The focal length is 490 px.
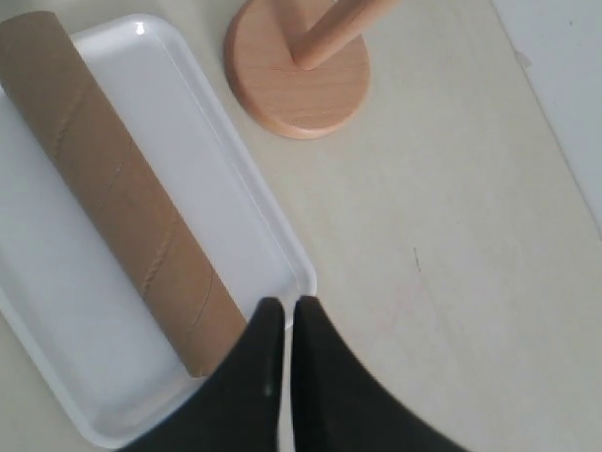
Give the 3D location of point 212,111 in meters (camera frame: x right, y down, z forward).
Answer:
(-0.070, -0.091, 0.379)

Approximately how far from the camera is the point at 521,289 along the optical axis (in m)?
0.504

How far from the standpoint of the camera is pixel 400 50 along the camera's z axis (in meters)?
0.468

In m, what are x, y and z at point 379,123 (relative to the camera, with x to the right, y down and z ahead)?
(0.073, -0.095, 0.450)

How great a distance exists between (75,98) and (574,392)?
21.20 inches

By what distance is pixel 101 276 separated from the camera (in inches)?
13.26

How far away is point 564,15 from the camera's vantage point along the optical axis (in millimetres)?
471

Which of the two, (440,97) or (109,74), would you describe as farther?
(440,97)

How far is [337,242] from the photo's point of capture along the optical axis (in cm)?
41.9

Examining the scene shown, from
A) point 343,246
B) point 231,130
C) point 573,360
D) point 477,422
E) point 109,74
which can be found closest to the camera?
point 109,74

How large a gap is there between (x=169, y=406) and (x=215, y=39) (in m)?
0.279

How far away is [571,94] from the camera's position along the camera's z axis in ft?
1.663

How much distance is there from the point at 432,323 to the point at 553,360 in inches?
6.17

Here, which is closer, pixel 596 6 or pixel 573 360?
pixel 596 6

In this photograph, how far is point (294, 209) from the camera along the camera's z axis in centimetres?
40.5

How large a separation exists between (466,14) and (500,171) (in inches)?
6.67

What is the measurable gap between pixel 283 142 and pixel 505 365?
0.305 meters

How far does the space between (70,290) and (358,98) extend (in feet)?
0.886

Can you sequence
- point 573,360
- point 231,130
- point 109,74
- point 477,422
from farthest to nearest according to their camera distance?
point 573,360, point 477,422, point 231,130, point 109,74

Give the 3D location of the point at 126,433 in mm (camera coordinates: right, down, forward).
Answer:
(-116, 138, 332)

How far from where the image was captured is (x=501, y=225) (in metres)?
0.501

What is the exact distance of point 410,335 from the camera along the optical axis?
0.441 m

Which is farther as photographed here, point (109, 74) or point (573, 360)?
point (573, 360)
